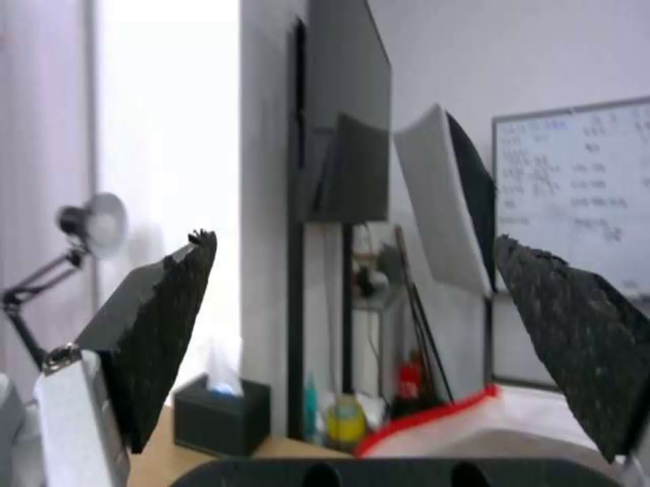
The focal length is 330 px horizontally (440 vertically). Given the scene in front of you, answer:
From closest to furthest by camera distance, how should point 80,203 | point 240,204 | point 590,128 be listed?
point 240,204
point 80,203
point 590,128

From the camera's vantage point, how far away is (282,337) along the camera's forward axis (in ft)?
3.354

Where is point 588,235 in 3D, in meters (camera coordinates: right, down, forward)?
(1.757, -0.034, 2.177)

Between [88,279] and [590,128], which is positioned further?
[590,128]

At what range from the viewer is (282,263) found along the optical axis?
3.307 ft

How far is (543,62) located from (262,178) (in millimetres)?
2333

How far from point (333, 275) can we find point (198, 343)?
596mm

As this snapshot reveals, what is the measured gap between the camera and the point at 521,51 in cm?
234.1

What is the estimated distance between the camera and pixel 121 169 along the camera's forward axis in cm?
97.8

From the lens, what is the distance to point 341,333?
142.2cm

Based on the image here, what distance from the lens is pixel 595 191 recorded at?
7.074 ft

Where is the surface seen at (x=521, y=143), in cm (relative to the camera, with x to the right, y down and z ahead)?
(137.5, -52.5, 229.4)

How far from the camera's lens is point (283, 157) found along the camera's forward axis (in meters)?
0.992

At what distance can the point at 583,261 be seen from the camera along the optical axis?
2180mm

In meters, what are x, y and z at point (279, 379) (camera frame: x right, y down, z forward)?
(-0.143, 0.316, 1.009)

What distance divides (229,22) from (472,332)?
7.972ft

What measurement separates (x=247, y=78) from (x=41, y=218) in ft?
2.715

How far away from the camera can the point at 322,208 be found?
100.9 centimetres

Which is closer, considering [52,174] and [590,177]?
[52,174]

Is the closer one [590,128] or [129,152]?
[129,152]

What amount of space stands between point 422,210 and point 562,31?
5.055 ft

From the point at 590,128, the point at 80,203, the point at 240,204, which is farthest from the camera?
the point at 590,128

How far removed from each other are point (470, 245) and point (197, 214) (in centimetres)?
114.3
